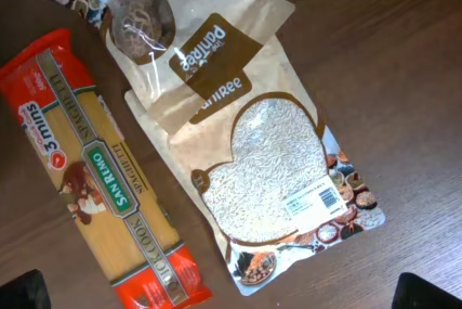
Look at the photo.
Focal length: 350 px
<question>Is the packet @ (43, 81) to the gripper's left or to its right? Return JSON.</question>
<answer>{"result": "left"}</answer>
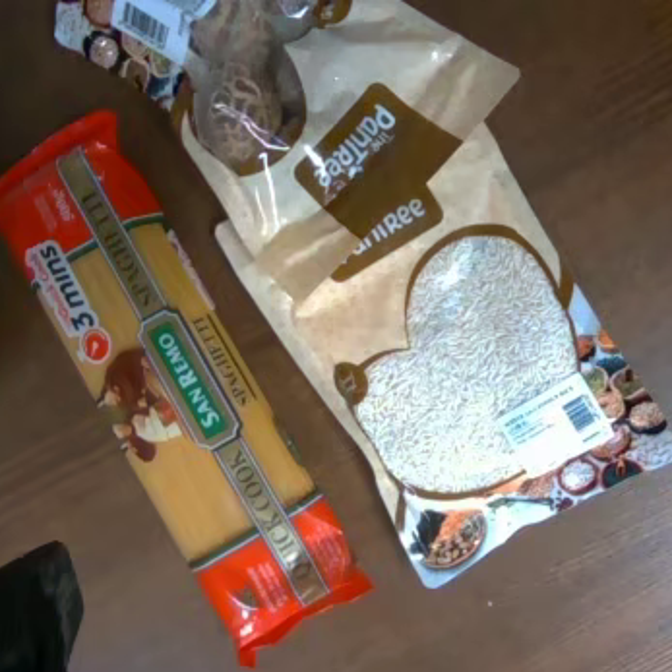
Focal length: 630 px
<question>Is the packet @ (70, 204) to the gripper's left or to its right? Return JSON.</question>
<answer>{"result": "left"}</answer>
